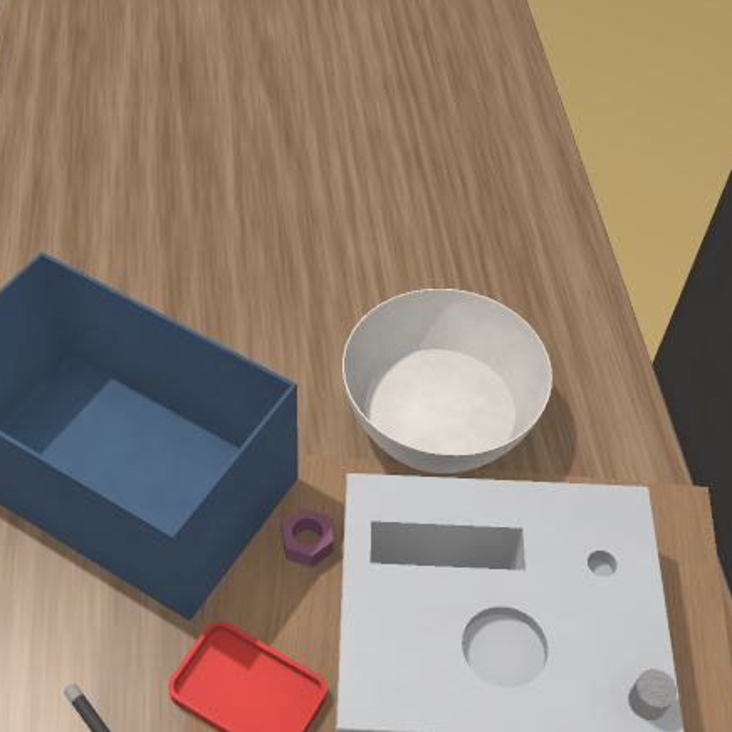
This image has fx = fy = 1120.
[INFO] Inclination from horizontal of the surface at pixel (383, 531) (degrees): 90
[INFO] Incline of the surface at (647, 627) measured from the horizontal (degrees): 0
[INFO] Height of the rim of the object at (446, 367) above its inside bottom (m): 0.05
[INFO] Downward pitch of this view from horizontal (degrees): 52
